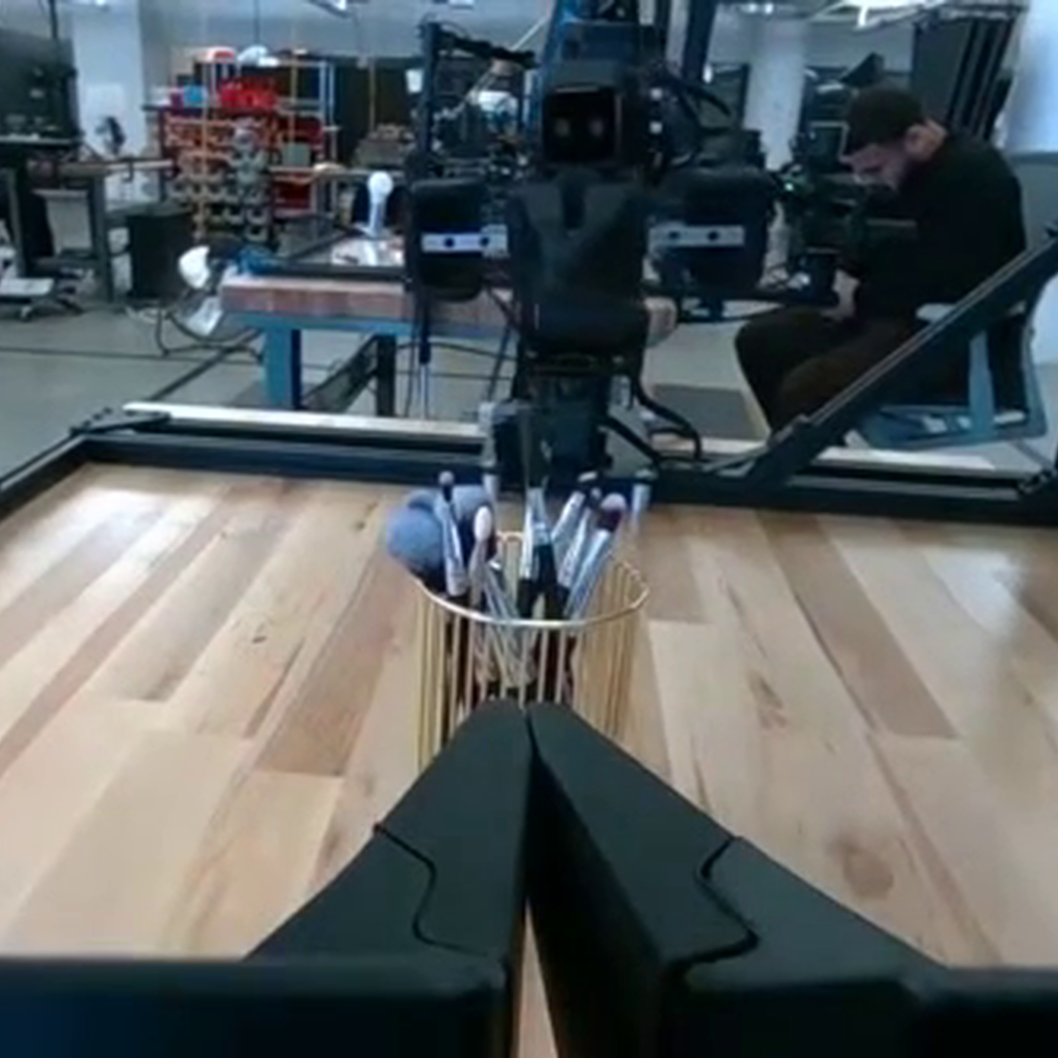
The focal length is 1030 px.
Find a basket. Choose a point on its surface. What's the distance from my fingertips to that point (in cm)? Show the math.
Where the fingertips would meet: at (540, 758), depth ~ 11.0 cm
Basket: at (495, 660), depth ~ 32.4 cm
Ahead = object depth - fingertip depth = 32.4 - 11.0 = 21.4 cm
Right of the fingertips ~ 0.6 cm
Down from the fingertips ~ 0.6 cm
Total distance = sqrt(ahead**2 + right**2 + down**2) = sqrt(21.4**2 + 0.6**2 + 0.6**2) = 21.4 cm
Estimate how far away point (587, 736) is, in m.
0.096
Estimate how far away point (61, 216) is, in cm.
494.0
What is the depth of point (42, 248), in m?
4.867
